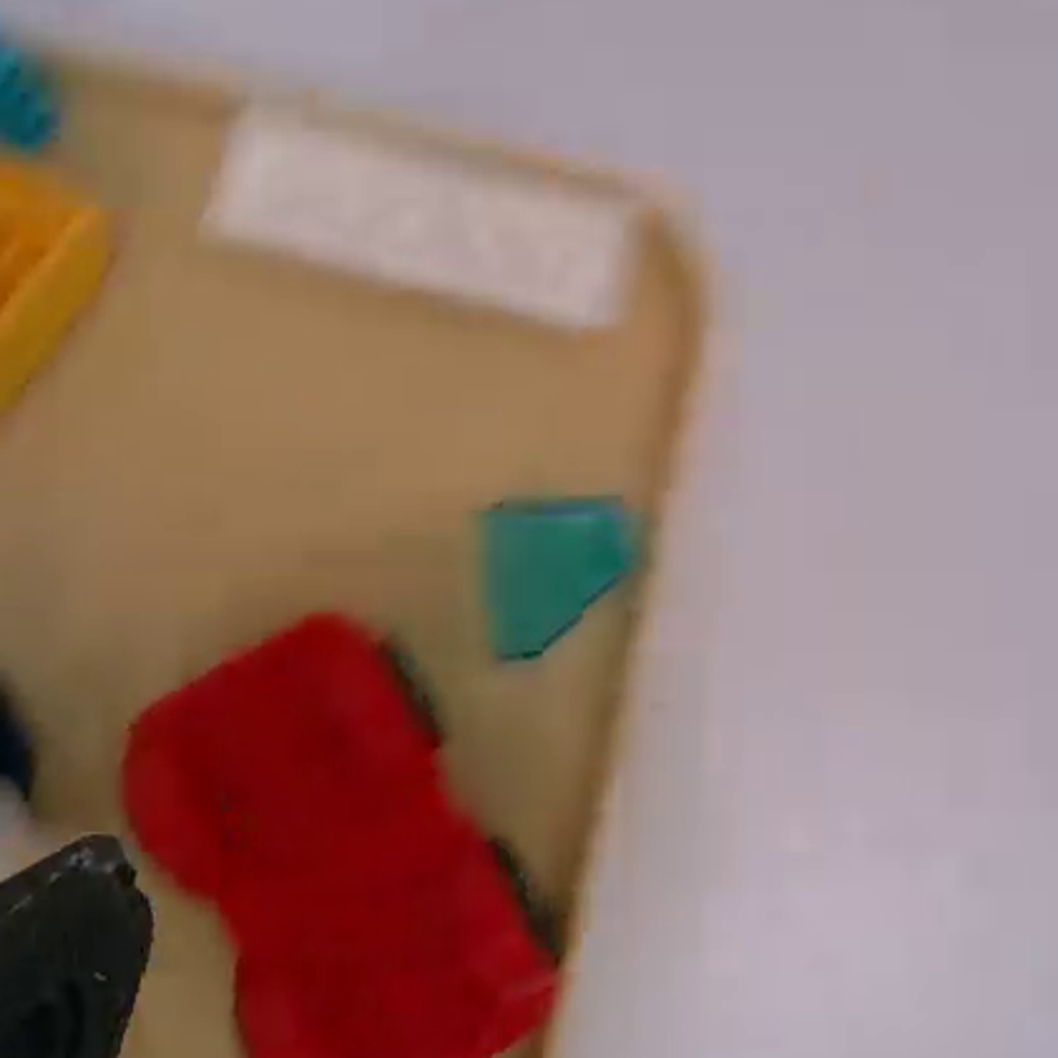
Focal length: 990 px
**Question:** distance camera the red block vehicle
**Answer:** 7.4 in

**Question:** distance camera the white block
**Answer:** 8.9 in

**Question:** How broad is the white block?
**Answer:** 1.2 in

**Question:** What's the overall length of the white block?
**Answer:** 3.9 in

